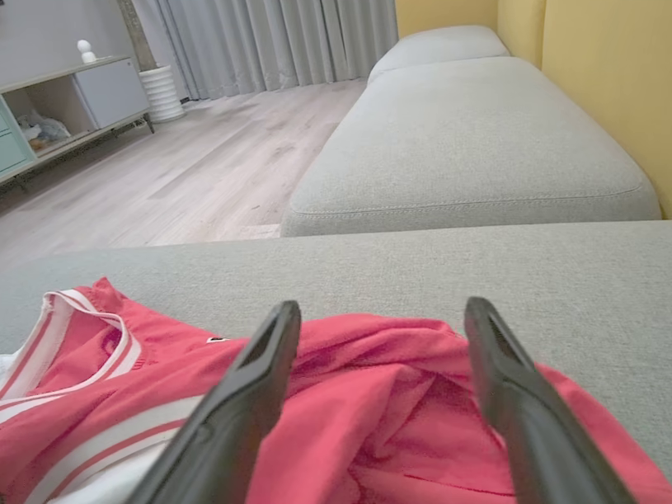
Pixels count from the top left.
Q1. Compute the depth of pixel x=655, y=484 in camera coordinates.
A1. About 15.0 centimetres.

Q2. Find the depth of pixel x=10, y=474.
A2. Roughly 19.3 centimetres.

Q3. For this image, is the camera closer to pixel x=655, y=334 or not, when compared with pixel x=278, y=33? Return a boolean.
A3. true

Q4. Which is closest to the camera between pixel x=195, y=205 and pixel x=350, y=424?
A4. Looks like pixel x=350, y=424.

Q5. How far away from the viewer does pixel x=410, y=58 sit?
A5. Pixel x=410, y=58 sits about 175.1 centimetres away.

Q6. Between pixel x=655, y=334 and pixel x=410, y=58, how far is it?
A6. 174.7 centimetres or so.

